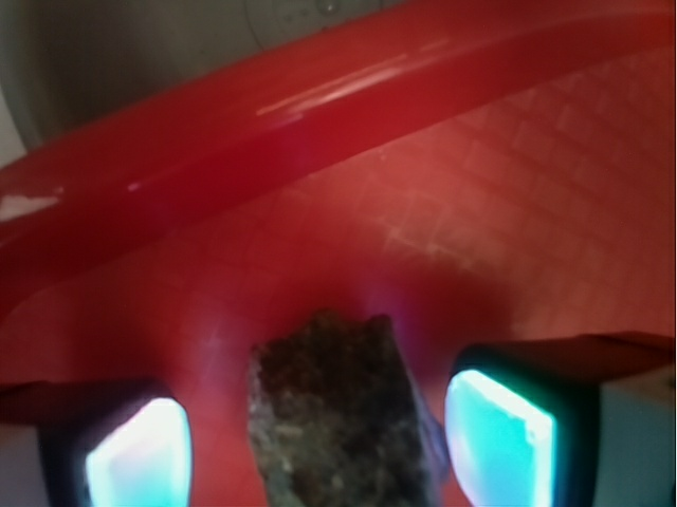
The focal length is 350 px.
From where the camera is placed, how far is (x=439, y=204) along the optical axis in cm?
9.2

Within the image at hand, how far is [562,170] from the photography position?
0.095m

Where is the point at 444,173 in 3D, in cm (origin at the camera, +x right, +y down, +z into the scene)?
(3.2, -2.2, 9.1)

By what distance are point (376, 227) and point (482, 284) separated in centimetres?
3.5

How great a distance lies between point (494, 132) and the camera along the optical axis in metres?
0.091

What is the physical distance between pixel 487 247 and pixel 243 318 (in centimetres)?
6.8

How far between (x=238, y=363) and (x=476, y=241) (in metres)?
0.072

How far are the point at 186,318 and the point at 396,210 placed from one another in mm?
60

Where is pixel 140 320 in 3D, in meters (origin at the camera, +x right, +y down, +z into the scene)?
(-0.045, 0.016, 0.086)

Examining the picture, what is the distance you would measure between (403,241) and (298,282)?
0.029 meters

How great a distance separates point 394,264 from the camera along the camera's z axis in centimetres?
9.2

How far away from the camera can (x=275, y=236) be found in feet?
0.286

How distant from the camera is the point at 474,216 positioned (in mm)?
94

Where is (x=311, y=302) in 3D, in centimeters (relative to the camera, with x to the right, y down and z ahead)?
(-0.3, 1.1, 9.0)

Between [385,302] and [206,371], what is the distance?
5.0cm

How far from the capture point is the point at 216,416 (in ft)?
0.297

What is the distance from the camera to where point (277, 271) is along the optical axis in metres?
0.088

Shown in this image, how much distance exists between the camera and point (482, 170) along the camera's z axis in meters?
0.092
